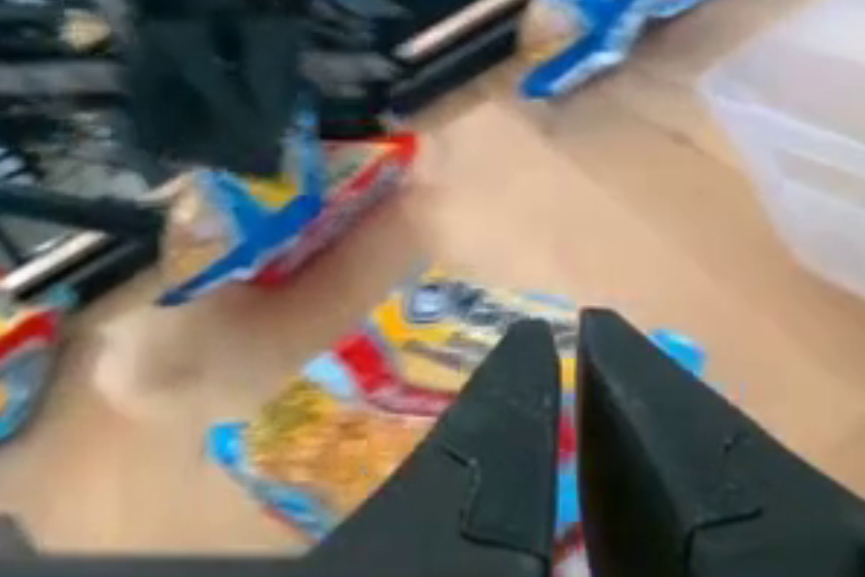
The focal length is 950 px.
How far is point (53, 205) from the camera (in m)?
0.692
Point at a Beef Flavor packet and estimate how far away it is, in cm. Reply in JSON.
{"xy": [249, 222], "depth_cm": 54.0}
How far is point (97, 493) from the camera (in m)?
0.475
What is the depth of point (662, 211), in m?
0.449
